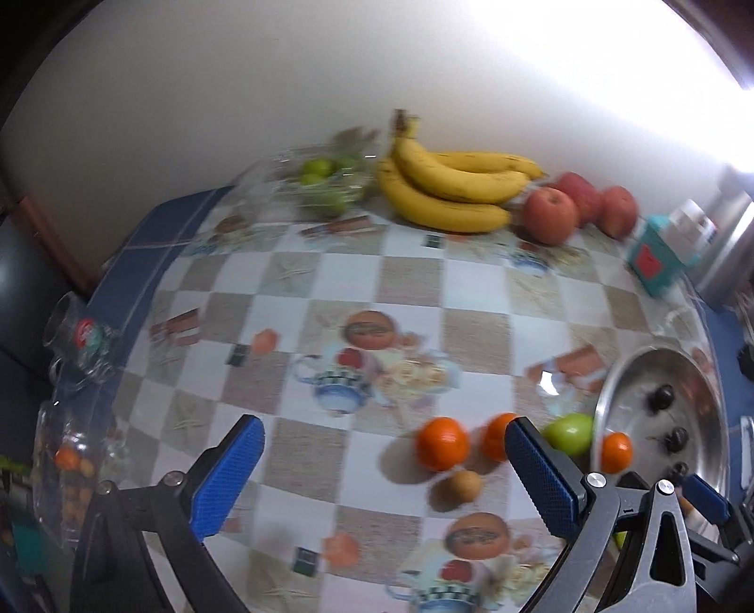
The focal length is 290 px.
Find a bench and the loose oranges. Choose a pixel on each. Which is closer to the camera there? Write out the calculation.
Bench: at (415, 293), depth: about 28.1 cm
Loose oranges: at (442, 450), depth: about 17.9 cm
Depths: 17.9 < 28.1
Closer: loose oranges
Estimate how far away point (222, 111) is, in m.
0.33
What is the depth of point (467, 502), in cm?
18.6
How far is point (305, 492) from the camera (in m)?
0.20
